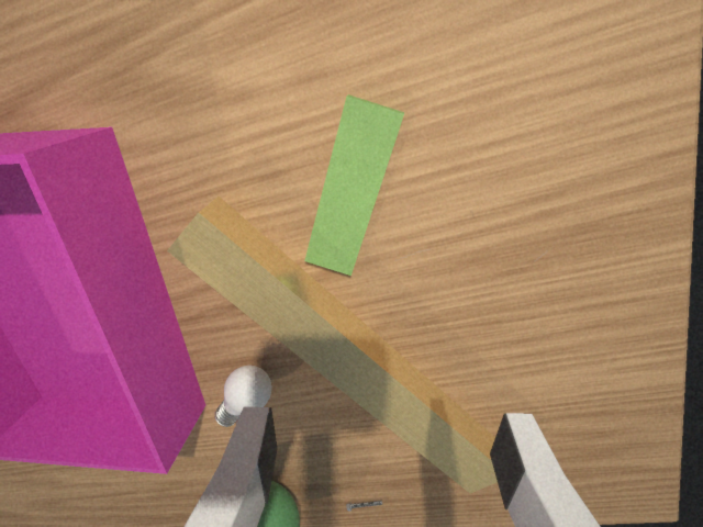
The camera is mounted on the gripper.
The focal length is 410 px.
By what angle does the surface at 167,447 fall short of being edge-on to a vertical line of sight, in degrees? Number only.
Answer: 0
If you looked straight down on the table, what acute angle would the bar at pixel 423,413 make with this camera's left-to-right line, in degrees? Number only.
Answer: 44
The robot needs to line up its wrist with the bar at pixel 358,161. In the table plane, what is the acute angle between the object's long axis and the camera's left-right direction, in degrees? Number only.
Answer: 74
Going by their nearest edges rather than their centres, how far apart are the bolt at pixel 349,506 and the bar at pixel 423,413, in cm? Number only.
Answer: 7.0
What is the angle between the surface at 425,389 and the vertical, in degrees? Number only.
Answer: 0
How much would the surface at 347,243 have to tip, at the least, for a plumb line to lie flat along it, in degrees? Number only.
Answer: 90
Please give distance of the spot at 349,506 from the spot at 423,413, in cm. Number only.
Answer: 12.6
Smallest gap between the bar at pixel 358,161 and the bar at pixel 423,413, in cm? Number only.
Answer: 0.7
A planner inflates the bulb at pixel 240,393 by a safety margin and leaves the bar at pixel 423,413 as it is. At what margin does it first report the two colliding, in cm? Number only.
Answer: 3.5
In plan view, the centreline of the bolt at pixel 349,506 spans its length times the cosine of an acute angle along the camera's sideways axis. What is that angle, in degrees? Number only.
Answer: 23
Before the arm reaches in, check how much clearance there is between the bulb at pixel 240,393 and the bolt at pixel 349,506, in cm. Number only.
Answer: 10.8
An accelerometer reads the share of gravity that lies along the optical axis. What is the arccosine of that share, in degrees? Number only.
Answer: 30
